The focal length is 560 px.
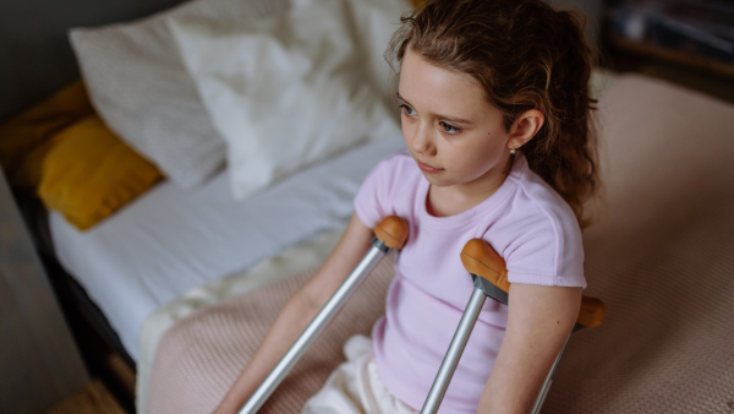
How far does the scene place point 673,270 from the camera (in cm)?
121

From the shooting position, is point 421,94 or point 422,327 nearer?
point 421,94

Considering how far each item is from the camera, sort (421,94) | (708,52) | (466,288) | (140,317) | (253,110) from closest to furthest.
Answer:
(421,94)
(466,288)
(140,317)
(253,110)
(708,52)

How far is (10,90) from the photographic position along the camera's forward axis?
5.30ft

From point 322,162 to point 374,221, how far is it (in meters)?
0.77

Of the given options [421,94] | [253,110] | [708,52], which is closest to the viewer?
[421,94]

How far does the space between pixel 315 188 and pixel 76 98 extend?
2.56 feet

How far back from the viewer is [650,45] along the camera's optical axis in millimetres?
2990

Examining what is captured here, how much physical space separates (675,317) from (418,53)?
30.5 inches

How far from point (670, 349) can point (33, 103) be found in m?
1.79

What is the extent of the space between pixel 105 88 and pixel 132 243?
46 cm

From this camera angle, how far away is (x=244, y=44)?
1.59m

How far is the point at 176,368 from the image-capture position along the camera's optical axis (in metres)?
1.14

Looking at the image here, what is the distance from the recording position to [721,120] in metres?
1.63

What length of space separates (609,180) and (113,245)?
1.34 m

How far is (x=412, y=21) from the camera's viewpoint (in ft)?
2.65

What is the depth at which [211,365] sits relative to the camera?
1.11m

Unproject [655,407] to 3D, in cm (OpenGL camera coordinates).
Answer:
(47, -33, -92)

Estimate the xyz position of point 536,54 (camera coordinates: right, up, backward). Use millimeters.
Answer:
(225, 202, -742)

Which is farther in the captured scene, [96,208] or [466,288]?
[96,208]

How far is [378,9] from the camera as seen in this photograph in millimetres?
1812

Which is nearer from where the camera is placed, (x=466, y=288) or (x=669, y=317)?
(x=466, y=288)

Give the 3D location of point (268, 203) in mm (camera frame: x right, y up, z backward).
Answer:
(-280, 9, -1590)
